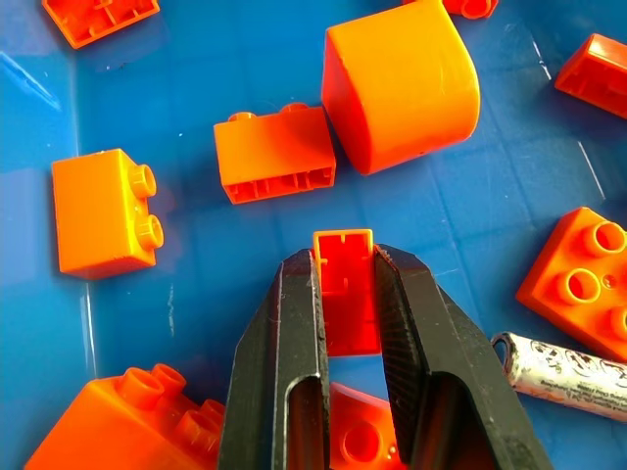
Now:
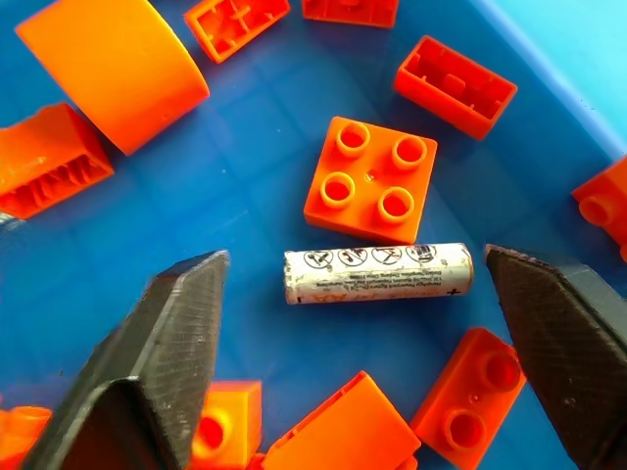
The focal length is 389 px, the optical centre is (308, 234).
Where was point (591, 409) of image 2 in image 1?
on the gripper
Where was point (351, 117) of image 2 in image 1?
[590, 205]
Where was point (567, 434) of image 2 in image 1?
on the gripper
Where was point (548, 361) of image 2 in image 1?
on the gripper
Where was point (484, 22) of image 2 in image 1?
out of view
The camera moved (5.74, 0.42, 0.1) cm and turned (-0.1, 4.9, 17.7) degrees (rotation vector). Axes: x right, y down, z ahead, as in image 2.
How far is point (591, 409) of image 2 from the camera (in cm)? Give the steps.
Match in image 1: it moves with the camera, so can't triangulate
Estimated depth ≈ 6.2 cm
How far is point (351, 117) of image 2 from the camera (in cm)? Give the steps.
Match in image 1: (590, 205)
Lens distortion: small
Without the rotation = (590, 205) rotated by (0.1, -4.9, -17.7) degrees = (522, 131)
Shift in x = 522 − 351 = 171 px
Pixels from centre = 522 − 308 = 214 px
Depth = (focal length × move right − pixels from centre × move ahead) / shift = (389 × 5.74 − 214 × 0.1) / 171 = (2232.86 − 21.4) / 171 = 2211.46 / 171 = 12.9 cm
